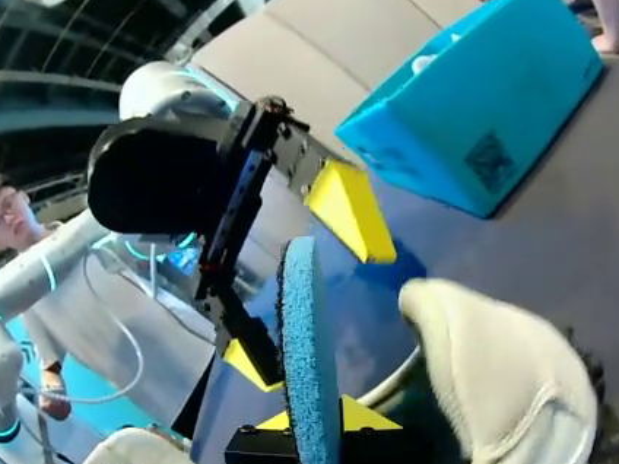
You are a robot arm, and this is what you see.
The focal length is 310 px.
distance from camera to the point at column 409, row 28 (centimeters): 179.7
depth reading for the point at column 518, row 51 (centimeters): 20.9
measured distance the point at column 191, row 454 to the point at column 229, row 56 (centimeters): 205.3
